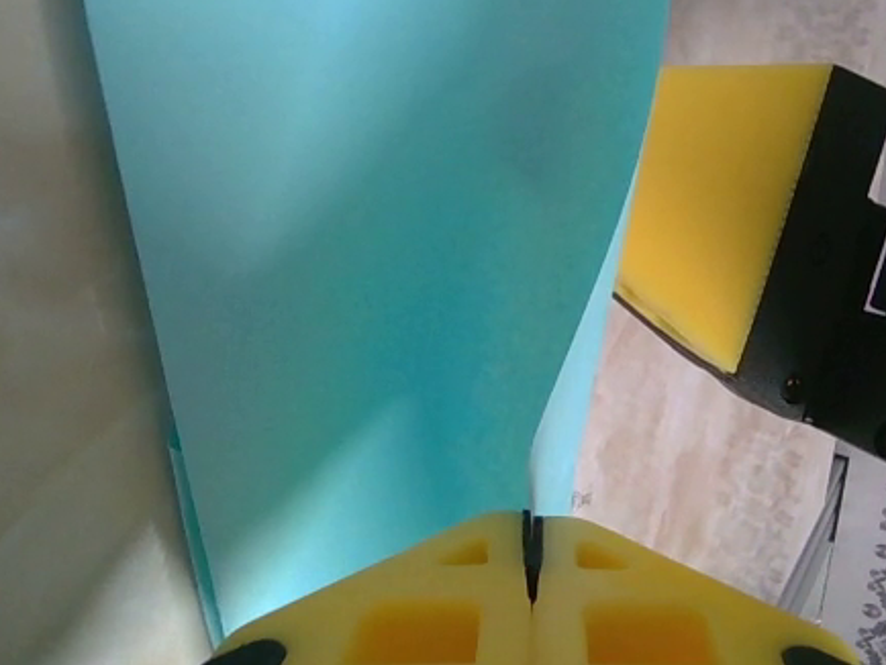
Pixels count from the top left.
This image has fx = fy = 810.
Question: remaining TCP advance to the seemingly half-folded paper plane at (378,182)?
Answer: Approx. 30 millimeters.

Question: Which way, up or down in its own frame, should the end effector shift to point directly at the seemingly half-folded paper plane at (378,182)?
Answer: Up.

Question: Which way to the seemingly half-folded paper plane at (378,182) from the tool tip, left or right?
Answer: Left.

